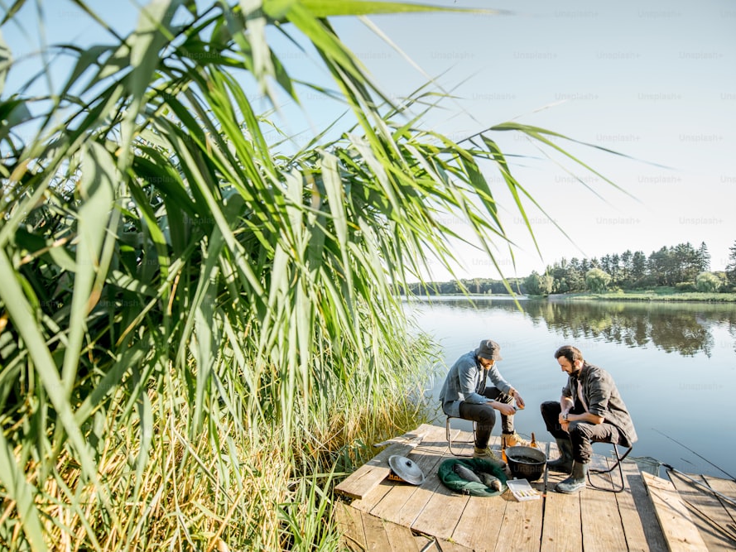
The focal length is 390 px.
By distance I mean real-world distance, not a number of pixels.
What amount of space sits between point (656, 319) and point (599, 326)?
290 inches

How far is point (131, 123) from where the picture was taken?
19.2 inches

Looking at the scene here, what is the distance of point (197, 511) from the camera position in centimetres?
152

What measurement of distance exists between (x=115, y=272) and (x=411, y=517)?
2.66m

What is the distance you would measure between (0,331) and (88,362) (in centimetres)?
18

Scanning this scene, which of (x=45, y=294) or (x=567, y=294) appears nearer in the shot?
(x=45, y=294)

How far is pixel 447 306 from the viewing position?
37.8 meters

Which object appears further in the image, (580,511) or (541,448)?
(541,448)

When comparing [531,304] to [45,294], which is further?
[531,304]

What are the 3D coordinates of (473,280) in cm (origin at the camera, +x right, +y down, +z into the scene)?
(27, 1, 97)

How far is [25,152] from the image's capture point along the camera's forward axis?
63 cm

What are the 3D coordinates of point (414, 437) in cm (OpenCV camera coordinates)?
(49, 170, 408)

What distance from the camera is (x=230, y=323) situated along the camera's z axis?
1.05 meters

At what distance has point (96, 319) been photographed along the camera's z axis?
921mm

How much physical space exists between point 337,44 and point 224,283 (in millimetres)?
660

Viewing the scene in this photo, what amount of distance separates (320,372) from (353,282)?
3.68 ft

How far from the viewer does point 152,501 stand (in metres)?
1.13

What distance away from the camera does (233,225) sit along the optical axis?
77 cm

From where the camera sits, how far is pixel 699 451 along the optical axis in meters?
7.11

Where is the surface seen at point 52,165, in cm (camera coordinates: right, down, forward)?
(-45, -16, 56)

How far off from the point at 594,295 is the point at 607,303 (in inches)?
56.4

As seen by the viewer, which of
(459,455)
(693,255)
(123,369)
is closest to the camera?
(123,369)

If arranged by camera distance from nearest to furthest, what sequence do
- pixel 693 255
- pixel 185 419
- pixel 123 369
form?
pixel 123 369
pixel 185 419
pixel 693 255
